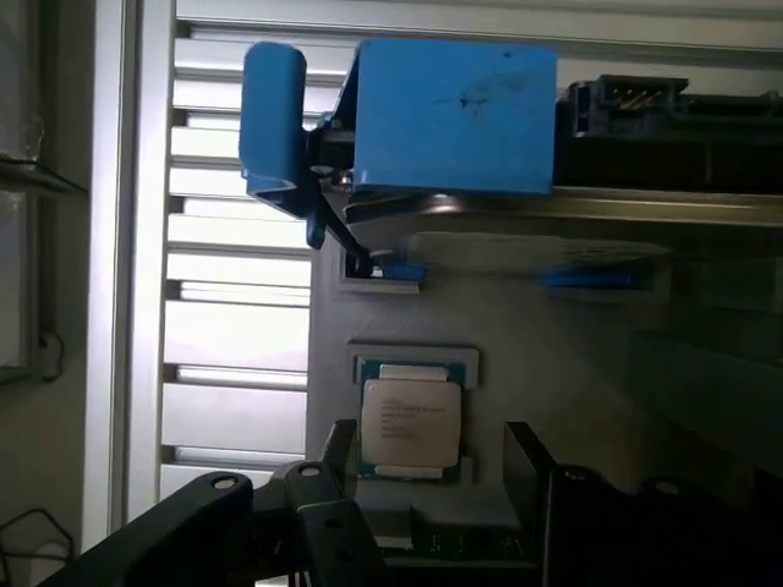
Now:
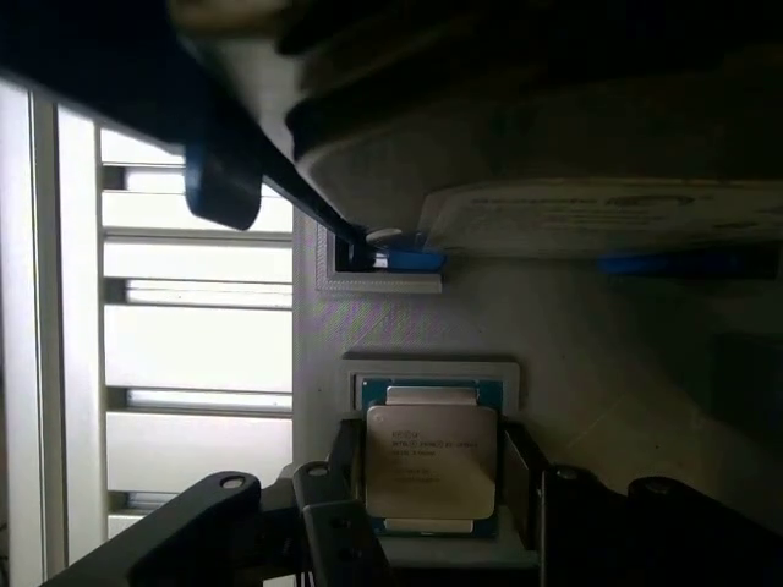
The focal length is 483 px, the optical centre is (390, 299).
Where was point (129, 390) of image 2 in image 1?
[179, 367]
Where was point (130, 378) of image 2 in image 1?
[182, 357]
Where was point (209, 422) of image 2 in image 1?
[243, 393]
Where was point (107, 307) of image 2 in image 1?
[167, 303]
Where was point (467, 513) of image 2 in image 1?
[438, 462]
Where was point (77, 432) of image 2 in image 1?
[139, 399]
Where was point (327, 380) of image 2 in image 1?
[335, 361]
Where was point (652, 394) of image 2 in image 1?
[580, 376]
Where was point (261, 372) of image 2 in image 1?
[283, 354]
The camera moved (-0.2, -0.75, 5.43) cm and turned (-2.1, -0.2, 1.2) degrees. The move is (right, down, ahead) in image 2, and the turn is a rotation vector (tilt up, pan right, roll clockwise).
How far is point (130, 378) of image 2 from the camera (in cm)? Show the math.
Same point in image 1: (182, 357)
Lens distortion: small
Corrected for the turn = (182, 357) rotated by (2.1, 0.2, -1.2) degrees = (186, 343)
Parallax in x = 186 - 130 = 56 px
Pixels from centre = 186 - 390 = -204 px
Depth = (focal length * move right - pixels from centre * move ahead) / parallax = (483 * (-0.2) - (-204) * 5.43) / 56 = (-96.6 - (-1107.72)) / 56 = 1011.12 / 56 = 18.1 cm
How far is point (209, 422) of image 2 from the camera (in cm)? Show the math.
Same point in image 1: (243, 393)
Lens distortion: small
Corrected for the turn = (243, 393) rotated by (2.1, 0.2, -1.2) degrees = (248, 378)
Parallax in y = 378 - 422 = -44 px
Pixels from centre = 378 - 299 = 79 px
Depth = (focal length * move down - pixels from centre * move ahead) / parallax = (483 * (-0.75) - 79 * 5.43) / (-44) = (-362.25 - 428.97) / (-44) = -791.22 / (-44) = 18.0 cm
